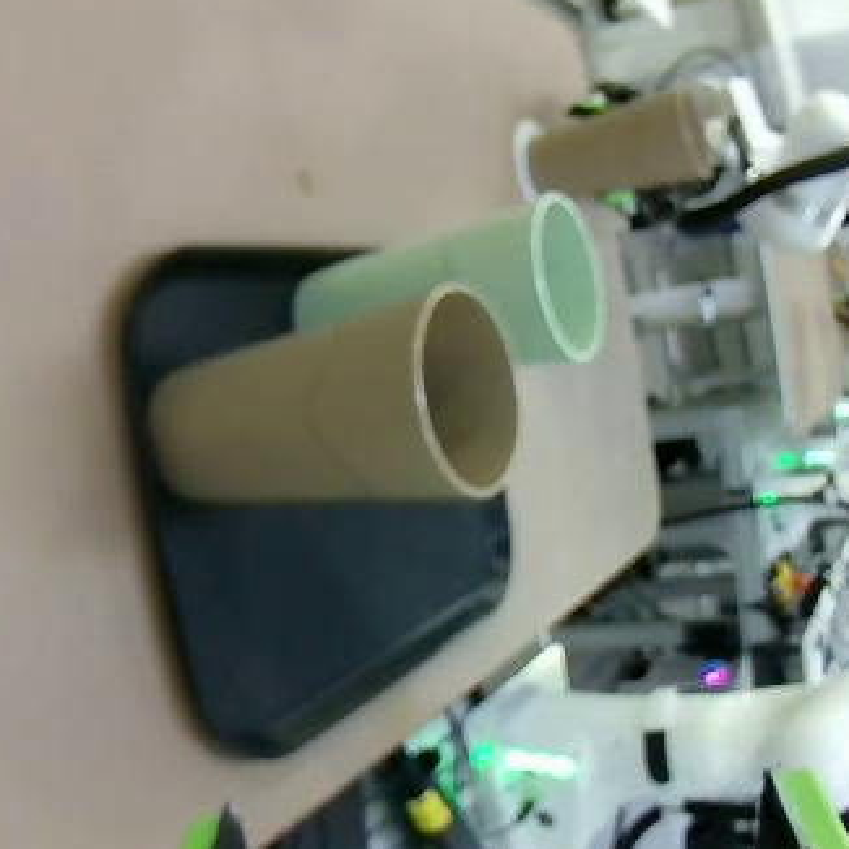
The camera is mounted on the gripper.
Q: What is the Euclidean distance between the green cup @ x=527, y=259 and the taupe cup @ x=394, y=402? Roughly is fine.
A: 14 centimeters
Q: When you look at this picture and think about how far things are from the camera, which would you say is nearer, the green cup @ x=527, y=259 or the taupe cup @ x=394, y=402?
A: the taupe cup
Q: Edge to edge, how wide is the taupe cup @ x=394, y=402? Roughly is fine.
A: 7 centimeters
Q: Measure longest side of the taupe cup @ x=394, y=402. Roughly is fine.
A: 17 centimeters
